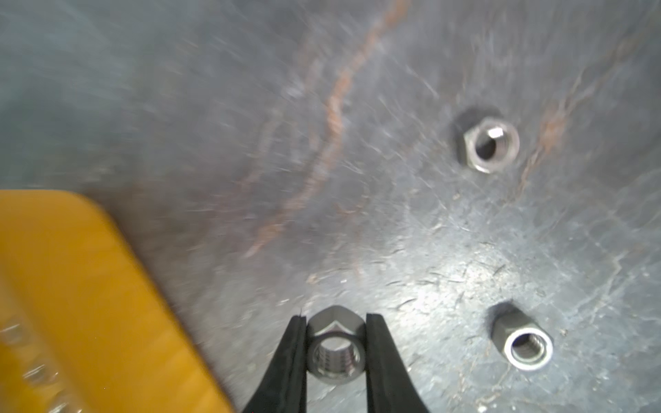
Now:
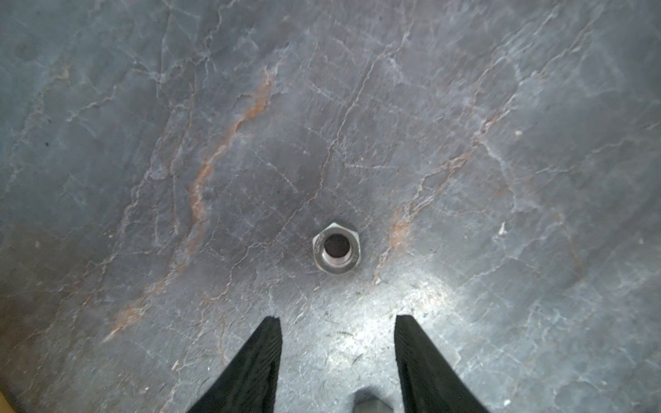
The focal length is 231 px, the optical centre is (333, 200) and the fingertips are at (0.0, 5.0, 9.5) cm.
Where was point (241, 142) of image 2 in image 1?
[380, 50]
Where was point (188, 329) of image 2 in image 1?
[324, 243]
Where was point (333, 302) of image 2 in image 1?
[474, 210]
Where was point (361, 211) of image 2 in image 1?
[508, 111]
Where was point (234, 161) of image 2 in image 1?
[373, 71]
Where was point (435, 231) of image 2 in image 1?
[595, 126]
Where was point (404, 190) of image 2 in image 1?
[559, 84]
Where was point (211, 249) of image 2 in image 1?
[348, 162]
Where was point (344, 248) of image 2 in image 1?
[489, 152]
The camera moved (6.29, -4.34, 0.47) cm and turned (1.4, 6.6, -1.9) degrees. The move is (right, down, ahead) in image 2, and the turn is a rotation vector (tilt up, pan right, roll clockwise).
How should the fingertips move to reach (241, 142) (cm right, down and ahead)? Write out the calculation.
Match in image 1: (380, 50)
Lens distortion: small
Corrected for the turn = (380, 50) rotated by (-1.4, -6.6, 1.9) degrees = (357, 62)
Disparity in x = 357 - 241 = 116 px
Pixels from centre = 357 - 333 = 24 px
Depth = (focal length · move right - pixels from centre · move ahead) / disparity = (231 · 6.29 - 24 · 0.47) / 116 = (1452.99 - 11.28) / 116 = 1441.71 / 116 = 12.4 cm
Right of the camera ≈ -4.9 cm
Down from the camera ≈ -2.9 cm
Offset = (right, down, depth) - fingertips = (-4.9, -2.9, 12.4) - (0.0, 5.0, 9.5) = (-4.9, -7.9, 2.9) cm
Would closing now pinch that exact spot? no
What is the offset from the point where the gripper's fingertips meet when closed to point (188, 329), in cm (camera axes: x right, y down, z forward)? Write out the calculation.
Match in image 1: (324, 243)
Lens distortion: small
Corrected for the turn = (324, 243) rotated by (-1.4, -6.6, 1.9) degrees = (295, 249)
Disparity in x = 295 - 188 = 107 px
Pixels from centre = 295 - 333 = -38 px
Depth = (focal length · move right - pixels from centre · move ahead) / disparity = (231 · 6.29 - (-38) · 0.47) / 107 = (1452.99 - (-17.86)) / 107 = 1470.85 / 107 = 13.7 cm
Right of the camera ≈ -8.6 cm
Down from the camera ≈ 7.2 cm
Offset = (right, down, depth) - fingertips = (-8.6, 7.2, 13.7) - (0.0, 5.0, 9.5) = (-8.6, 2.2, 4.2) cm
Would closing now pinch that exact spot? no
